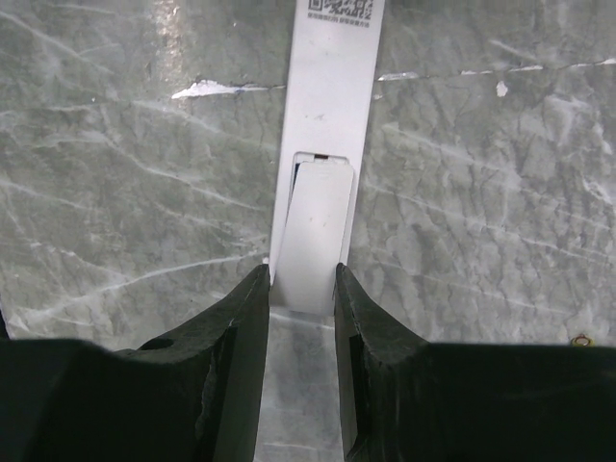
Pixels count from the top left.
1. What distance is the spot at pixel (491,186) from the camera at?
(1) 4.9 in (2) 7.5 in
(2) 7.5 in
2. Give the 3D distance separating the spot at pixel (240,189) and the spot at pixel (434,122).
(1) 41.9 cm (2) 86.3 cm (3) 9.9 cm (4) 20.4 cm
(3) 9.9 cm
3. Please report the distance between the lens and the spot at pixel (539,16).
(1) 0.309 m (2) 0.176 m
(2) 0.176 m
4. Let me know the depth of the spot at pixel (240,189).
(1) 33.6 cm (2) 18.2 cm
(2) 18.2 cm
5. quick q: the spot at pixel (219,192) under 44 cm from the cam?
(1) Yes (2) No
(1) Yes
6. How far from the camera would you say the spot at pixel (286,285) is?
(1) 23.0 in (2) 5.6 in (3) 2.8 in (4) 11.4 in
(2) 5.6 in
